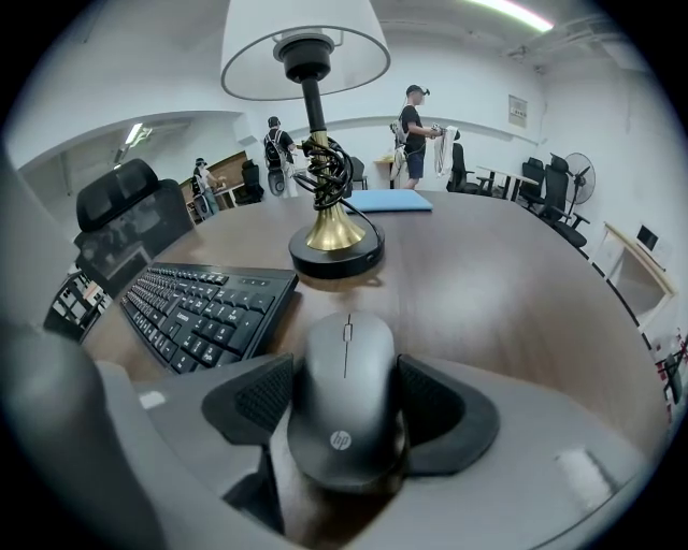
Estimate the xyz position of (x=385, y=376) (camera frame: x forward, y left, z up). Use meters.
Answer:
(0.072, -0.021, -0.051)

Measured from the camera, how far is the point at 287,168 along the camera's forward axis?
7.729 feet

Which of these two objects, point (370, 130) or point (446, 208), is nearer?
point (446, 208)

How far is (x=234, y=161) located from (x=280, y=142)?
181.0 cm

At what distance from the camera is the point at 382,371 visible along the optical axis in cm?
7.2

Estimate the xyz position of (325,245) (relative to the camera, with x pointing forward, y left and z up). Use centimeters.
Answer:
(19.7, 2.3, 3.6)

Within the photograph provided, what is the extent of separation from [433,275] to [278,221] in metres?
0.34

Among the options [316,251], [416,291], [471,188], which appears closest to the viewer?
[416,291]

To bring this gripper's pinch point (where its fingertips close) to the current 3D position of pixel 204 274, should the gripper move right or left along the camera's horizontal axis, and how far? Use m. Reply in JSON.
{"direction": "left", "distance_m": 0.193}

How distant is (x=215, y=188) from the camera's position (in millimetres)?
2982

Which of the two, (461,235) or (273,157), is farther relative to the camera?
(273,157)

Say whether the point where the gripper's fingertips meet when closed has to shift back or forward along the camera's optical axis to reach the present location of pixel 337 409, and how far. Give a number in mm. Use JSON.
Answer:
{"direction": "back", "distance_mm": 41}

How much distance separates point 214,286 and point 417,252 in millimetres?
263

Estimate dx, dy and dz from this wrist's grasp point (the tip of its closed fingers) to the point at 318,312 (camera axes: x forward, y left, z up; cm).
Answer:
(4.9, 1.8, 1.6)

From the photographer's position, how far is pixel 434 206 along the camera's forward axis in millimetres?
324

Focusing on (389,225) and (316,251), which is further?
(389,225)

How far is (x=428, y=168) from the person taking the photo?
2629 mm

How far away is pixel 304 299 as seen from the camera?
0.17 metres

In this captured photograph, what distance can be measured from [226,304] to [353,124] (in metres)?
3.56

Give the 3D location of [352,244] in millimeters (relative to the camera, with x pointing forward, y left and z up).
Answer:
(198, -10, 37)

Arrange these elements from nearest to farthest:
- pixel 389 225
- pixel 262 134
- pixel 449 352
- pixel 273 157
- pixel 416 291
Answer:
pixel 449 352 → pixel 416 291 → pixel 389 225 → pixel 273 157 → pixel 262 134

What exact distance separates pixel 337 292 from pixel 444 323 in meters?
0.11

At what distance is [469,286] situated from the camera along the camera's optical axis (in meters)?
0.15

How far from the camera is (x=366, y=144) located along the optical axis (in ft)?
8.40

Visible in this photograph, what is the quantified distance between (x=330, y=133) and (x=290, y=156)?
965 millimetres

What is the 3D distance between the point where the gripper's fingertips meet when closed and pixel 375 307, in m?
0.06

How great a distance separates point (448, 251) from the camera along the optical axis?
19.9 cm
